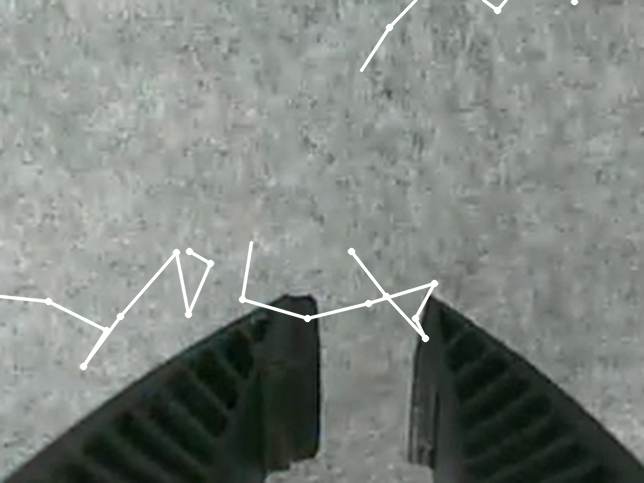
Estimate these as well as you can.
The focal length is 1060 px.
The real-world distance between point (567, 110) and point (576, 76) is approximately 0.7 centimetres.
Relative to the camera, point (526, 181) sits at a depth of 22.4 centimetres.
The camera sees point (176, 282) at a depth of 23.9 centimetres.
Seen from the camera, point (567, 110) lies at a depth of 21.6 centimetres.
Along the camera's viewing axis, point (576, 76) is 21.3 centimetres out.
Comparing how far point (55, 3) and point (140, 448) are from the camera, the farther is point (55, 3).
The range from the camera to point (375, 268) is 23.5 centimetres.
